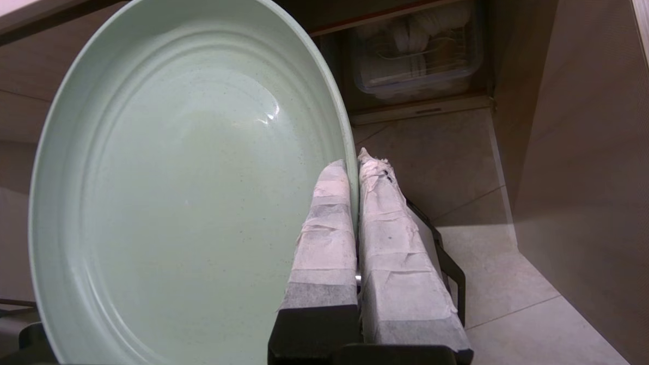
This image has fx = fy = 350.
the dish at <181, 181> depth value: 19 cm
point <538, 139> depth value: 51 cm
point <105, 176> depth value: 21 cm
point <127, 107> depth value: 20 cm
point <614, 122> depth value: 26 cm
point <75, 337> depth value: 18 cm
